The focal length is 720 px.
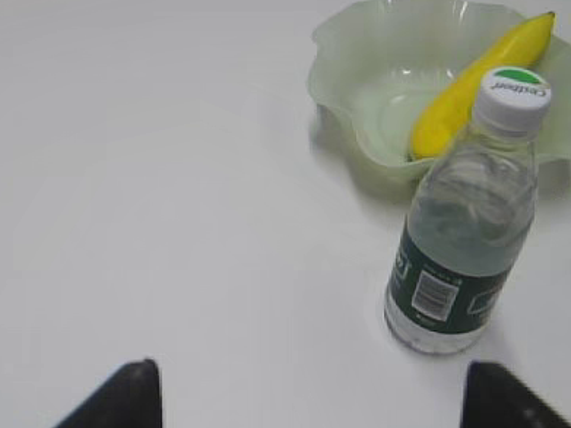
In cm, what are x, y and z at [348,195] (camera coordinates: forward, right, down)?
(49.8, 4.4, -1.3)

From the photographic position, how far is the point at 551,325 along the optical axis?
433mm

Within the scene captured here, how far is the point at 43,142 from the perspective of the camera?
51.9 centimetres

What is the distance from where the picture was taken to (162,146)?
522 millimetres

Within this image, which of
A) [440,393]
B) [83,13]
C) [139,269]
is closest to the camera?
[440,393]

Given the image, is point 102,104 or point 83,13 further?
point 83,13

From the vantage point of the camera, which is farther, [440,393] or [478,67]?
[478,67]

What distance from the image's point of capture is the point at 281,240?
1.532 feet

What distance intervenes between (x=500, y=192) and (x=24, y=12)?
1.552 ft

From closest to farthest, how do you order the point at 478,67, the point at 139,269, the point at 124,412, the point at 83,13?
1. the point at 124,412
2. the point at 139,269
3. the point at 478,67
4. the point at 83,13

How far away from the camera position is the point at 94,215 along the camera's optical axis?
0.473m

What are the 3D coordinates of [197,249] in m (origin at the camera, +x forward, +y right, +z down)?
(0.457, -0.056, 0.022)

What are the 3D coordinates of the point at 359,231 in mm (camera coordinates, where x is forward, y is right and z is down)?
(476, 50, 12)

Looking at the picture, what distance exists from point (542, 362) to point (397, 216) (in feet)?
0.435

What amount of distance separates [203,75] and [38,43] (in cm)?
14.1

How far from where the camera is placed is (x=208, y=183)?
0.499 meters

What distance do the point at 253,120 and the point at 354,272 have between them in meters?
0.161

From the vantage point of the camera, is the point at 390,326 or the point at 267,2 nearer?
the point at 390,326

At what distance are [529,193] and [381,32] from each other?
0.917 feet

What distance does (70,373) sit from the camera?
39.2 cm

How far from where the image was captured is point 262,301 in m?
0.431

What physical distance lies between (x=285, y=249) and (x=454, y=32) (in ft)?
0.830

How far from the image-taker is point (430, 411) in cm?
38.8
